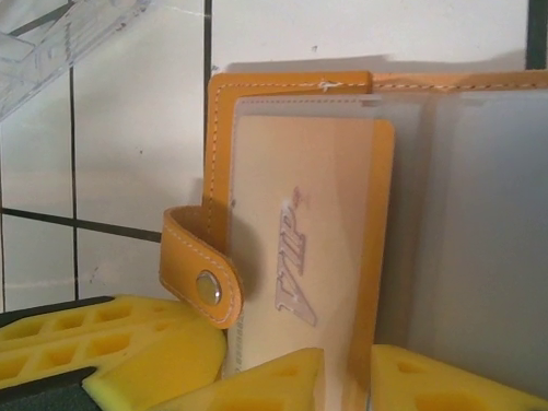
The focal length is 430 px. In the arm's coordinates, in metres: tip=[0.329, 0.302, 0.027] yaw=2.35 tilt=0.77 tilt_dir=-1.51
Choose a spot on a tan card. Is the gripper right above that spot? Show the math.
Tan card: at (309, 176)
Going straight down, the gripper lands at: (356, 364)
Error right in the image ≈ -0.012 m
Error up in the image ≈ 0.043 m
Image right, in the arm's axes = (cos(yaw), sin(yaw)) = (cos(2.35), sin(2.35)) = (-0.703, 0.711)
Image up, in the arm's axes = (-sin(yaw), cos(yaw)) = (-0.711, -0.703)
Move = error right × image right + error up × image up = -0.012 × (-0.703, 0.711) + 0.043 × (-0.711, -0.703) = (-0.022, -0.039) m
New position = tip + move = (0.329, 0.302) + (-0.022, -0.039) = (0.307, 0.263) m
Distance to move = √((-0.022)² + (-0.039)²) = 0.045 m
Lined up (within 0.02 m)? 0.045 ≥ 0.02, so no
